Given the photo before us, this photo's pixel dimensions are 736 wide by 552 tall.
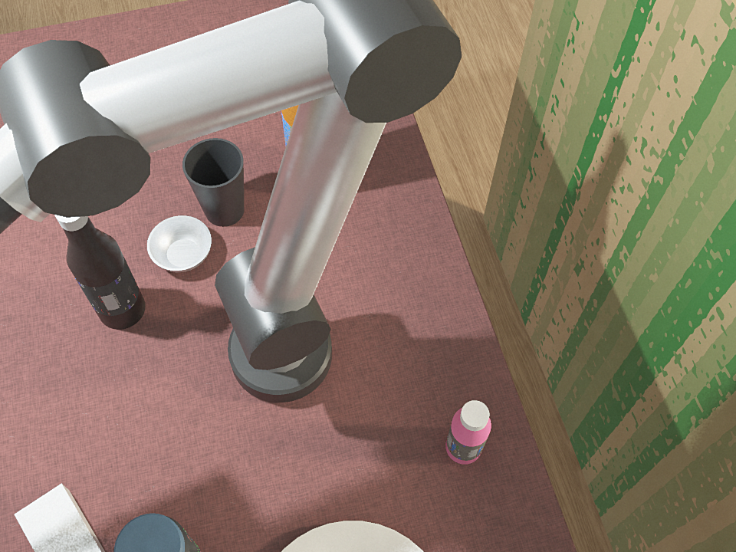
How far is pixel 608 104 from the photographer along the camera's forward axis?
1402 millimetres

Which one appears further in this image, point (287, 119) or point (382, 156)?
point (382, 156)

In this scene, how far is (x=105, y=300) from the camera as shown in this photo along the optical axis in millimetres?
1024

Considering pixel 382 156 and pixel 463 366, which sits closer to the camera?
pixel 463 366

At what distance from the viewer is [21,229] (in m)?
1.164

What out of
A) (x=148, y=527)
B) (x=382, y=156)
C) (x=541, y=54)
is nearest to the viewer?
(x=148, y=527)

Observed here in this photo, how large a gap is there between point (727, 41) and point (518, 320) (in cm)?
114.0

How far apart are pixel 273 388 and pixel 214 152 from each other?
321 mm

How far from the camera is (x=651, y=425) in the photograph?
4.992ft

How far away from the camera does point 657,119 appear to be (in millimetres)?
1258

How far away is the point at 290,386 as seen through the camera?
1025mm

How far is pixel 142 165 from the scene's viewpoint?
2.265 ft

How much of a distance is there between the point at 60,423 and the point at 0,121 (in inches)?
18.97

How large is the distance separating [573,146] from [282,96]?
40.50 inches

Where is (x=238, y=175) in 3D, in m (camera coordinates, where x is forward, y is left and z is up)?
(1.081, 0.161, 0.125)

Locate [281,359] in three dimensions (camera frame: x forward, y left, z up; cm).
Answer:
(95.7, 9.5, -9.2)

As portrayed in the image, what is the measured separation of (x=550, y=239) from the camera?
1.802m
